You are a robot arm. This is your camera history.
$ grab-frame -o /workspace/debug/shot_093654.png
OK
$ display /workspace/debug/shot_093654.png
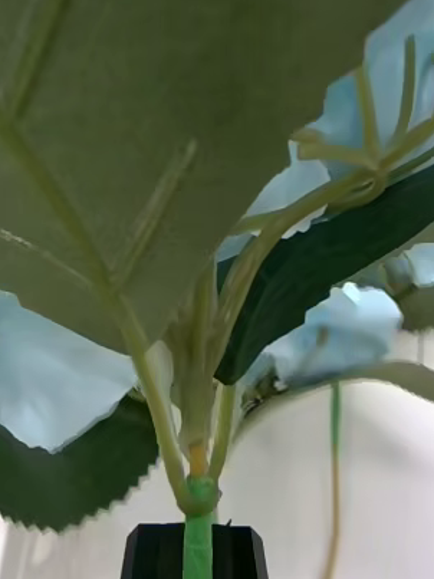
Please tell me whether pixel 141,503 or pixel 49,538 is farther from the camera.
pixel 141,503
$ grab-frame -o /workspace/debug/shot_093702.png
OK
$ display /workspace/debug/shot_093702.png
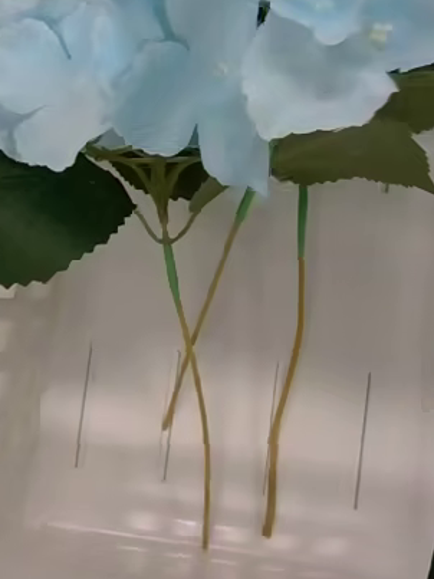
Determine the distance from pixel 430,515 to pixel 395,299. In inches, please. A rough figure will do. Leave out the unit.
5
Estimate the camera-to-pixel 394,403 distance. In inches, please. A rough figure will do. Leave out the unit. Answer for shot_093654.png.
13
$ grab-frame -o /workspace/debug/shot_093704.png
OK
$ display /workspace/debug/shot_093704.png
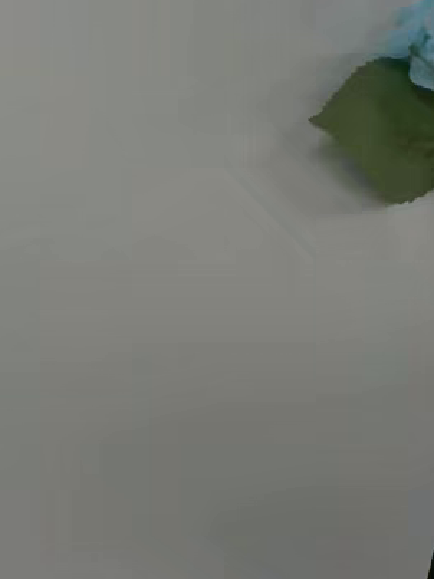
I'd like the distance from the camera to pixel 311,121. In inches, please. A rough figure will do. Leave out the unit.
12
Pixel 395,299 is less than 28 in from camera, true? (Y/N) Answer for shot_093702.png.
Y
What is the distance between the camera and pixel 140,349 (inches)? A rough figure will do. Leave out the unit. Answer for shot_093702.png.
13
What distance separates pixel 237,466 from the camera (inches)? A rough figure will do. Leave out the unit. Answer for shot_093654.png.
13
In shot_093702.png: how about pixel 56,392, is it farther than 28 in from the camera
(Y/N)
N
